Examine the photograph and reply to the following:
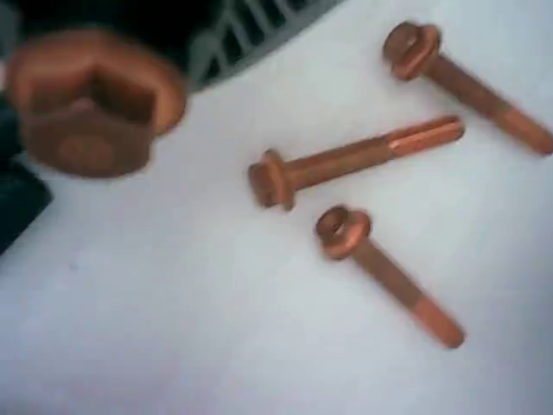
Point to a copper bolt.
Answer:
(87, 103)

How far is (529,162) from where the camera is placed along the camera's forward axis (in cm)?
25.6
